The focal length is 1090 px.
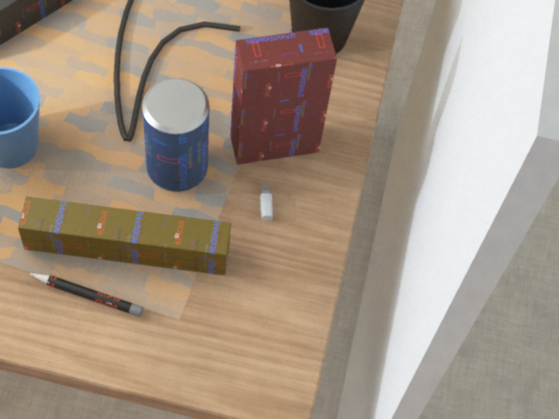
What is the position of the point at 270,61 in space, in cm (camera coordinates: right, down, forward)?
(-0.8, -14.1, 103.3)

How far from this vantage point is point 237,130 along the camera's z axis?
3.698 feet

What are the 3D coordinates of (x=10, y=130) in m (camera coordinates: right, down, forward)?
(-0.268, -0.078, 1.075)

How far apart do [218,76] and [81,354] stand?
36.2 centimetres

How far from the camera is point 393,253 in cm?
138.1

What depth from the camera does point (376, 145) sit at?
210.1 cm

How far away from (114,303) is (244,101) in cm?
23.8

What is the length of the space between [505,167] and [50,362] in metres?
0.591

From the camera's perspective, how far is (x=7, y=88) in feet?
3.718

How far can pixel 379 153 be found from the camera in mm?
2093

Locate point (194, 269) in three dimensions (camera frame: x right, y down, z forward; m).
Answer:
(-0.087, 0.061, 1.105)

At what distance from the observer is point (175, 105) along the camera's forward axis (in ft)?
3.481

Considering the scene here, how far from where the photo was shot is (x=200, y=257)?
42.48 inches

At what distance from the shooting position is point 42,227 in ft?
3.505

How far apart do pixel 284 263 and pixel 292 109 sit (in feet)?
0.520

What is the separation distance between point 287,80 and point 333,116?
171mm

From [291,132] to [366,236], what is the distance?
2.903 ft

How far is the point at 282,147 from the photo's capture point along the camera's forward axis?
1164 millimetres
